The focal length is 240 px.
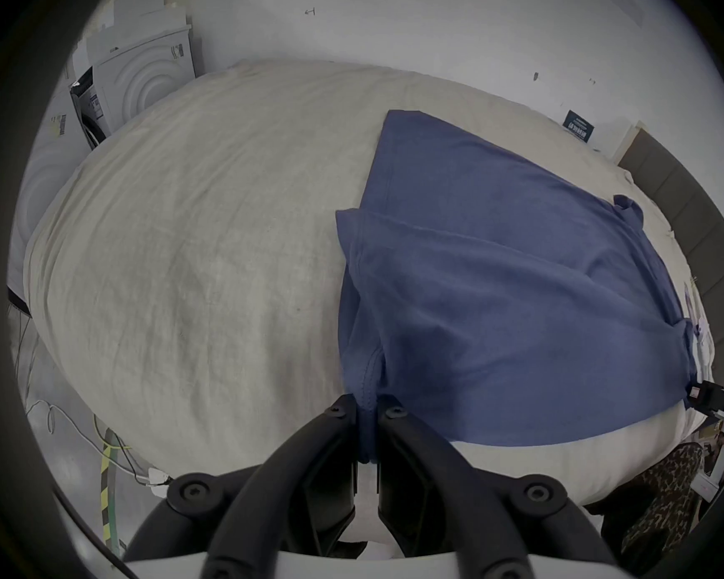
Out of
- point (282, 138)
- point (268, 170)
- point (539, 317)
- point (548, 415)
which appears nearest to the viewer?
point (548, 415)

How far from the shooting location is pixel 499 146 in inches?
10.15

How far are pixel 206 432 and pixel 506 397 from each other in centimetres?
17.5

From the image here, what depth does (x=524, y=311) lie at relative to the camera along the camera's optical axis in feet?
0.484

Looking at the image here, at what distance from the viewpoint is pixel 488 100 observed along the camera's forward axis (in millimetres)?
494

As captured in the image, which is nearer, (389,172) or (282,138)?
(389,172)

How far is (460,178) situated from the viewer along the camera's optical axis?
207 millimetres

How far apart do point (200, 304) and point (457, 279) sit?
16.7 centimetres

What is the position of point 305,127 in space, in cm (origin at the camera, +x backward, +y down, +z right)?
(-23.9, -19.7, -7.0)

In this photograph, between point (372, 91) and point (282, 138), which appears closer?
point (282, 138)

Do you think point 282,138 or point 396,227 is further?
point 282,138

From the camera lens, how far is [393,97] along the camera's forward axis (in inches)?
12.84

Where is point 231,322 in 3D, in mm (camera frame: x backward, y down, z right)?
(-122, 19, -75)

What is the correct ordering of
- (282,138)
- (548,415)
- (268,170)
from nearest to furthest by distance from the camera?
1. (548,415)
2. (268,170)
3. (282,138)

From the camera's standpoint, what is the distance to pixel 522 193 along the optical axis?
8.36 inches

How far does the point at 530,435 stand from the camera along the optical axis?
0.360ft

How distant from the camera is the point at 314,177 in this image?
187 mm

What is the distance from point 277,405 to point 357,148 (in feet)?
0.767

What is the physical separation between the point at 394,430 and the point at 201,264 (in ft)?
0.502

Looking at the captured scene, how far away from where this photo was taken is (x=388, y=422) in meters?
0.079

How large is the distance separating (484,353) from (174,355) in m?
0.190

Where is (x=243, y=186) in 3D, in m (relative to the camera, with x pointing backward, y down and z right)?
(-0.179, -0.091, -0.104)

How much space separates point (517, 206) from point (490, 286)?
0.119 meters
